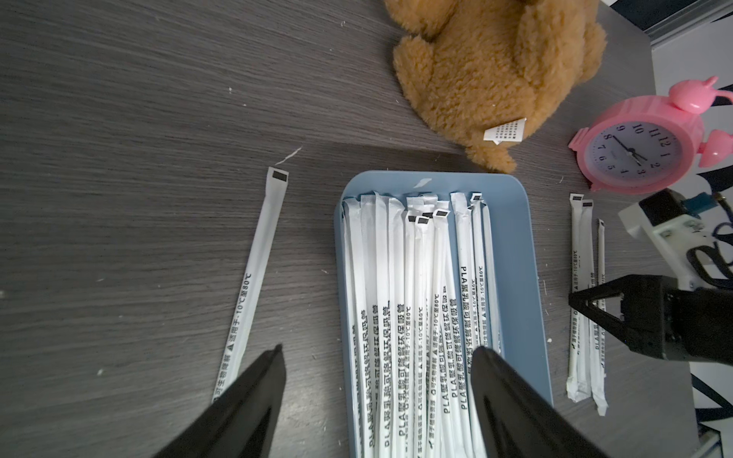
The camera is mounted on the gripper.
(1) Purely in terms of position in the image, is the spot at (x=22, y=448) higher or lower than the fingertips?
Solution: lower
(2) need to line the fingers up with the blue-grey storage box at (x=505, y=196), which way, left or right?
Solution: right
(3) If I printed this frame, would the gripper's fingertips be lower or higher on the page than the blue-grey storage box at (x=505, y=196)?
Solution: lower
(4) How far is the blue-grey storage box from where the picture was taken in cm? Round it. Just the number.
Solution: 25
